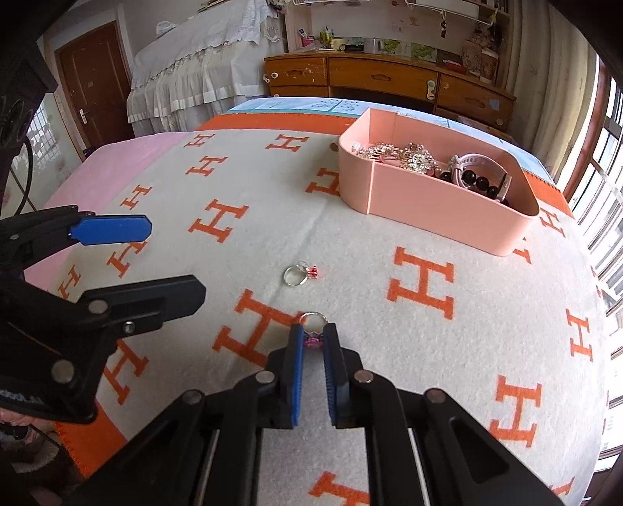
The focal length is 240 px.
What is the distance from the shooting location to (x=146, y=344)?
5.18 inches

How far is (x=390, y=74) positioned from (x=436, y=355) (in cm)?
108.5

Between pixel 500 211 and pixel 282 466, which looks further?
pixel 500 211

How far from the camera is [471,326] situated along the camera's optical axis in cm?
12.3

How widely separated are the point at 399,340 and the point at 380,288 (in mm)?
36

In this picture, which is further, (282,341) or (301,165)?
(301,165)

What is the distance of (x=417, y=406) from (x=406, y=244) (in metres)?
0.123

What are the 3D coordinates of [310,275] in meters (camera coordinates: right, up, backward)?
(-0.001, -0.005, -0.154)

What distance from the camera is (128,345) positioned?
13.1 cm

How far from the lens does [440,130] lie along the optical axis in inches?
7.87

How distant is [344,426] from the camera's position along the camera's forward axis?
0.065m

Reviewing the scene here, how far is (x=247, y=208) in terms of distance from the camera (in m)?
0.201

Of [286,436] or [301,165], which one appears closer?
[286,436]

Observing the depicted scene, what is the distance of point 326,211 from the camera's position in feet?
0.620

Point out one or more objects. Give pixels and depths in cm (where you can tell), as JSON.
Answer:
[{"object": "wooden dresser", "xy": [389, 82], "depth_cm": 74.8}, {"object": "red stone", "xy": [313, 273], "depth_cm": 15.4}, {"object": "pink stone", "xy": [314, 339], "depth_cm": 12.4}, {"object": "pink sheet", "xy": [117, 164]}, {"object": "pink tray", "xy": [436, 210], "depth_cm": 15.2}]

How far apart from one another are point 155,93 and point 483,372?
2091 mm

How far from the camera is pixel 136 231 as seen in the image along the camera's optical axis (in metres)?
0.129

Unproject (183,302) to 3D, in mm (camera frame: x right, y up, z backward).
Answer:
(-54, -14, -88)
